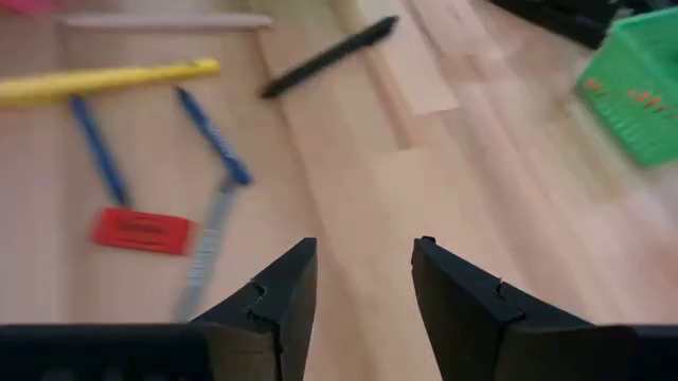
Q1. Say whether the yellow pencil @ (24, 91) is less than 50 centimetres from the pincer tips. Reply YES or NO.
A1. YES

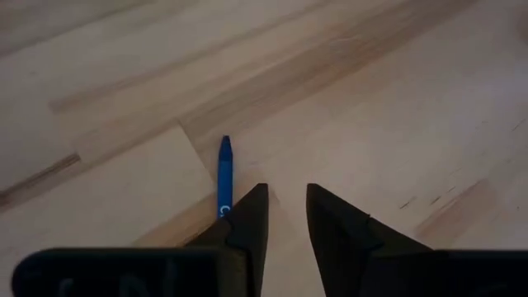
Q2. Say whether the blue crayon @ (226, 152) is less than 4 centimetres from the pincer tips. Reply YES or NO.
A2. NO

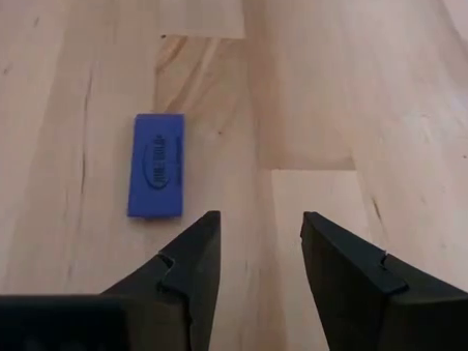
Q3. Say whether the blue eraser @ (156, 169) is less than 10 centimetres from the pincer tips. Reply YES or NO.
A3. YES

